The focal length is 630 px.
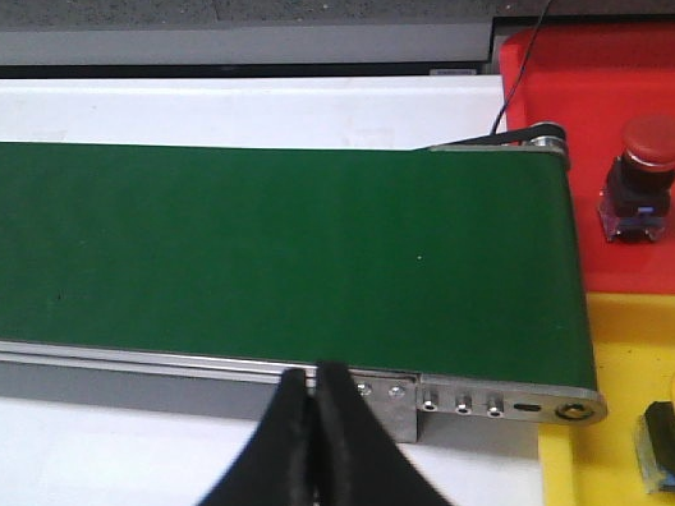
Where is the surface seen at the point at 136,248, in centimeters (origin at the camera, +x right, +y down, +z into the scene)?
(-11.3, -0.3, 34.9)

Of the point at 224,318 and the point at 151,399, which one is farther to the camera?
the point at 151,399

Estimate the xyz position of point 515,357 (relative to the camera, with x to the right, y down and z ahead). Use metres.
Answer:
(0.080, 0.047, 0.289)

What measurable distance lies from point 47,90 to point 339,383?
57.2cm

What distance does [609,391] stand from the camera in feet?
1.142

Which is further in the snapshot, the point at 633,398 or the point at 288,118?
the point at 288,118

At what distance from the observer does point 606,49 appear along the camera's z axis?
500mm

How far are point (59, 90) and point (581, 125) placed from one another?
45.4 cm

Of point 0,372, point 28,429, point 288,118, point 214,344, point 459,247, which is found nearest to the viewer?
point 214,344

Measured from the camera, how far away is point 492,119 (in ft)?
1.631

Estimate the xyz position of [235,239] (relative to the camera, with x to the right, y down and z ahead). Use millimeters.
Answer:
(-57, -7, 347)

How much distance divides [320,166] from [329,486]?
1.003 feet

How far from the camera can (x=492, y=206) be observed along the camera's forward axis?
34.7cm

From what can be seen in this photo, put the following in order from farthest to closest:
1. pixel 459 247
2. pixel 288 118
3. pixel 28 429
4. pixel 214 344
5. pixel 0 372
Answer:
pixel 288 118 → pixel 0 372 → pixel 28 429 → pixel 459 247 → pixel 214 344

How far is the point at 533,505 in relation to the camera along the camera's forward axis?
1.033ft

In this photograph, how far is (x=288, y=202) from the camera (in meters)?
0.361

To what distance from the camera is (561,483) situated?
0.291m

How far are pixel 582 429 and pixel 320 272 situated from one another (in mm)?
158

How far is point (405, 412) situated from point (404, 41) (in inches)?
12.96

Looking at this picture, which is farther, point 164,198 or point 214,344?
point 164,198

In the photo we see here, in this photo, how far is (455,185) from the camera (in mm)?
359

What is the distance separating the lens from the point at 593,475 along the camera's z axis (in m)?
0.321

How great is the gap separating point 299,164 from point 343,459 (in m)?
0.310
